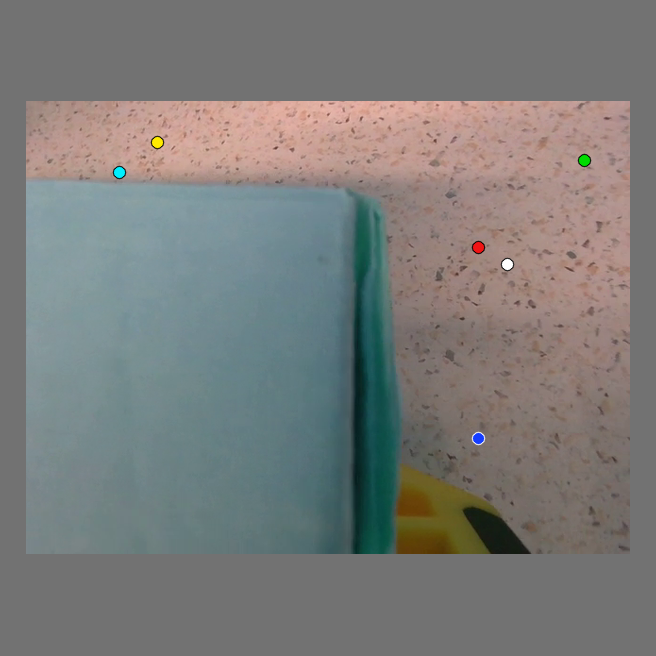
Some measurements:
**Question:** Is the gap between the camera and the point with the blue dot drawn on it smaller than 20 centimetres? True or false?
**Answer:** True

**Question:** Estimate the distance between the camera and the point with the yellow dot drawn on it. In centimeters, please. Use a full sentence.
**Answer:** The camera is separated from the point with the yellow dot drawn on it by 19.1 centimetres.

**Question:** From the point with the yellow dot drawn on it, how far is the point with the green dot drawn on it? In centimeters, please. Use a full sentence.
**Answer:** Going straight from the point with the yellow dot drawn on it to the point with the green dot drawn on it covers 19.9 centimetres.

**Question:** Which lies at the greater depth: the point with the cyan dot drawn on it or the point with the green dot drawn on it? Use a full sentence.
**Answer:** From the camera's viewpoint, the farther of the point with the cyan dot drawn on it and the point with the green dot drawn on it is the point with the cyan dot drawn on it.

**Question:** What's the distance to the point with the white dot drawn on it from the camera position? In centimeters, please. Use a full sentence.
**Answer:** The image puts the point with the white dot drawn on it at a depth of 13.8 centimetres.

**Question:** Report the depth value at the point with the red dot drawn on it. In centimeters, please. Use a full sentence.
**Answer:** Seen from the camera, the point with the red dot drawn on it lies at a depth of 14.2 centimetres.

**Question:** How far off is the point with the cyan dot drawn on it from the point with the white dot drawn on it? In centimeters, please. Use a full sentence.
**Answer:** The point with the white dot drawn on it and the point with the cyan dot drawn on it are 19.2 centimetres apart.

